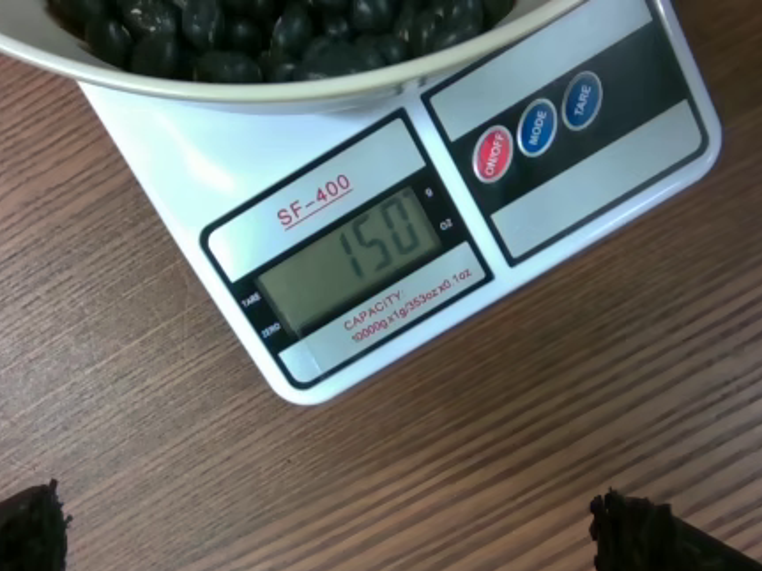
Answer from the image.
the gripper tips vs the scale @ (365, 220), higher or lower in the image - Lower.
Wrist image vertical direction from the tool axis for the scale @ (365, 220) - Up.
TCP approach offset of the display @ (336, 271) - 8.4 centimeters.
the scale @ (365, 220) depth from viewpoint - 16.3 centimeters.
